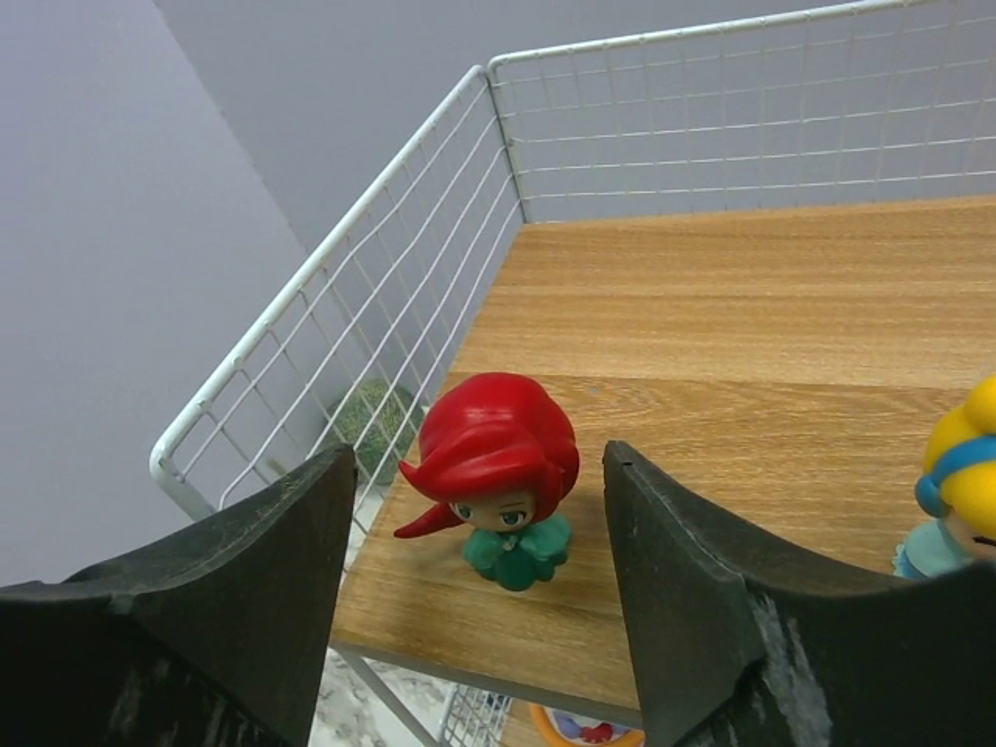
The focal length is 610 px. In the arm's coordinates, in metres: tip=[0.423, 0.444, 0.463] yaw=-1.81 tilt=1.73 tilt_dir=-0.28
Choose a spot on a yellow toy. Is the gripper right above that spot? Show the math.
Yellow toy: pixel (956, 489)
Spot straight below the gripper: (477, 457)
Error right in the picture: about 0.086 m
Error up in the picture: about -0.039 m
Picture right, in the arm's axes = (cos(yaw), sin(yaw)) = (cos(-1.81), sin(-1.81)) = (-0.237, -0.972)
Picture up, in the arm's axes = (-sin(yaw), cos(yaw)) = (0.972, -0.237)
Move = error right * picture right + error up * picture up = 0.086 * (-0.237, -0.972) + (-0.039) * (0.972, -0.237) = (-0.058, -0.074) m
Goal = tip + move = (0.423, 0.444) + (-0.058, -0.074) = (0.365, 0.370) m
Distance to move = sqrt((-0.058)^2 + (-0.074)^2) = 0.094 m
Lined up (within 0.02 m)? 0.094 >= 0.02, so no
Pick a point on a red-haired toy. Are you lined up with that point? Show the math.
Red-haired toy: pixel (500, 466)
Spot straight below the gripper: (477, 457)
Error right in the picture: about 0.012 m
Error up in the picture: about -0.023 m
Picture right, in the arm's axes = (cos(yaw), sin(yaw)) = (cos(-1.81), sin(-1.81)) = (-0.237, -0.972)
Picture up, in the arm's axes = (-sin(yaw), cos(yaw)) = (0.972, -0.237)
Move = error right * picture right + error up * picture up = 0.012 * (-0.237, -0.972) + (-0.023) * (0.972, -0.237) = (-0.025, -0.006) m
Goal = tip + move = (0.423, 0.444) + (-0.025, -0.006) = (0.398, 0.438) m
Distance to move = sqrt((-0.025)^2 + (-0.006)^2) = 0.026 m
Lined up (within 0.02 m)? 0.026 >= 0.02, so no
